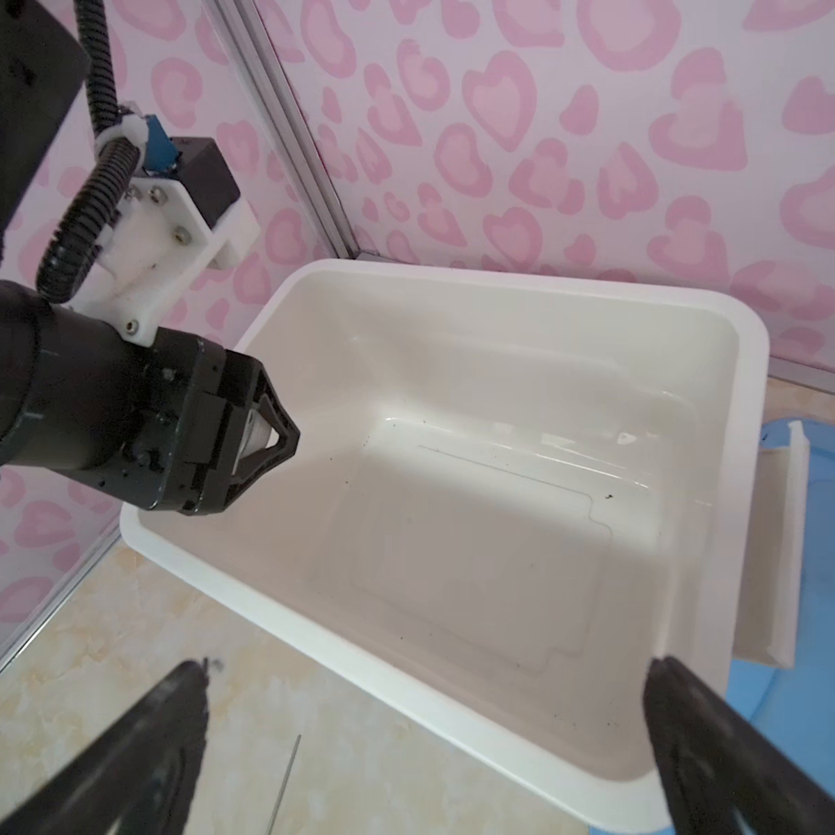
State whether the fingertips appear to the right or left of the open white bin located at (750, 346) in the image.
left
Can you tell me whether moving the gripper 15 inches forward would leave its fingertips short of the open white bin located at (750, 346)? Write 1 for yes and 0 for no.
0
